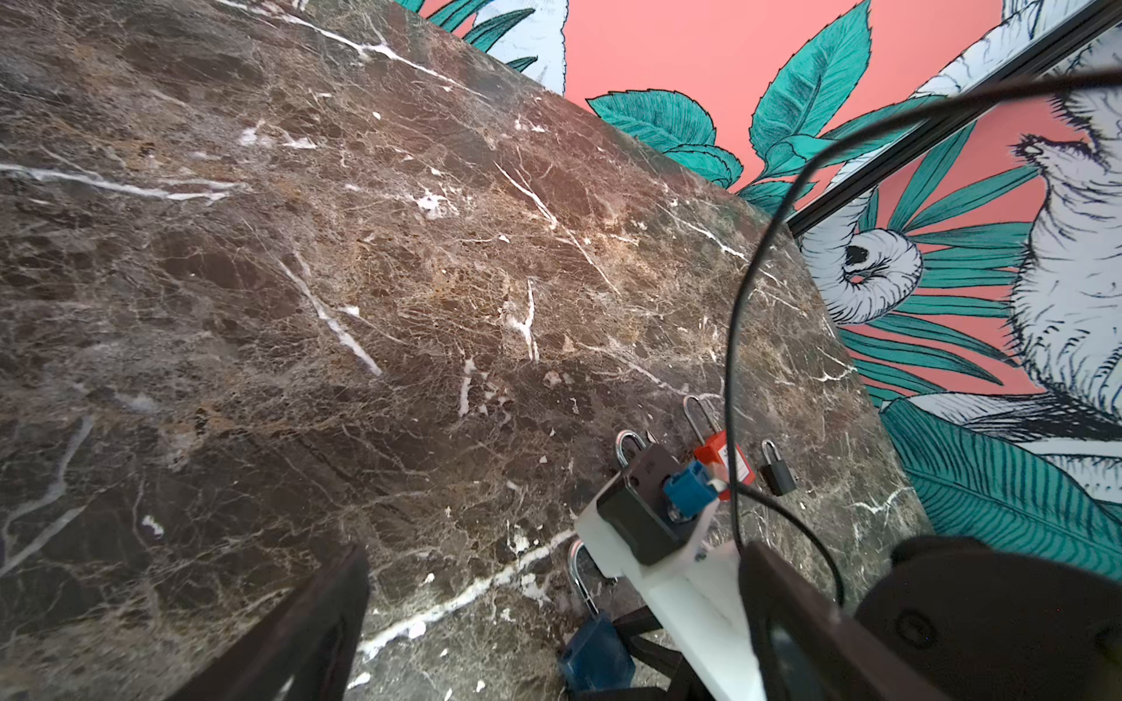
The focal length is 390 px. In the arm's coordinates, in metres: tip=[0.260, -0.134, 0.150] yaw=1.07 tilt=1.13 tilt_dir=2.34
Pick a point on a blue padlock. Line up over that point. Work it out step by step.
Blue padlock: at (598, 665)
Going straight down, the gripper lands at: (394, 591)
Offset right in the image ≈ 0.111 m
Offset up in the image ≈ -0.033 m
Image right, in the arm's axes = (cos(yaw), sin(yaw)) = (cos(1.07), sin(1.07)) = (0.480, 0.877)
Image up, in the arm's axes = (-sin(yaw), cos(yaw)) = (-0.877, 0.480)
Move = offset right × image right + offset up × image up = 0.111 × (0.480, 0.877) + (-0.033) × (-0.877, 0.480) = (0.082, 0.082) m
Target = tip + move = (0.260, -0.134) + (0.082, 0.082) = (0.342, -0.052) m
Distance to move = √(0.082² + 0.082²) = 0.116 m
Lined up to begin with (within 0.02 m)? 0.116 ≥ 0.02, so no
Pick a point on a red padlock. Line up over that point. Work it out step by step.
Red padlock: at (710, 446)
Going straight down, the gripper lands at: (394, 591)
Offset right in the image ≈ 0.237 m
Offset up in the image ≈ 0.100 m
Image right, in the arm's axes = (cos(yaw), sin(yaw)) = (cos(1.07), sin(1.07)) = (0.480, 0.877)
Image up, in the arm's axes = (-sin(yaw), cos(yaw)) = (-0.877, 0.480)
Move = offset right × image right + offset up × image up = 0.237 × (0.480, 0.877) + 0.100 × (-0.877, 0.480) = (0.026, 0.256) m
Target = tip + move = (0.260, -0.134) + (0.026, 0.256) = (0.286, 0.122) m
Distance to move = √(0.026² + 0.256²) = 0.257 m
Lined up to begin with (within 0.02 m)? 0.257 ≥ 0.02, so no
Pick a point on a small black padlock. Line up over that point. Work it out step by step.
Small black padlock: at (777, 475)
Going straight down, the gripper lands at: (394, 591)
Offset right in the image ≈ 0.344 m
Offset up in the image ≈ 0.092 m
Image right, in the arm's axes = (cos(yaw), sin(yaw)) = (cos(1.07), sin(1.07)) = (0.480, 0.877)
Image up, in the arm's axes = (-sin(yaw), cos(yaw)) = (-0.877, 0.480)
Move = offset right × image right + offset up × image up = 0.344 × (0.480, 0.877) + 0.092 × (-0.877, 0.480) = (0.084, 0.346) m
Target = tip + move = (0.260, -0.134) + (0.084, 0.346) = (0.344, 0.212) m
Distance to move = √(0.084² + 0.346²) = 0.356 m
Lined up to begin with (within 0.02 m)? 0.356 ≥ 0.02, so no
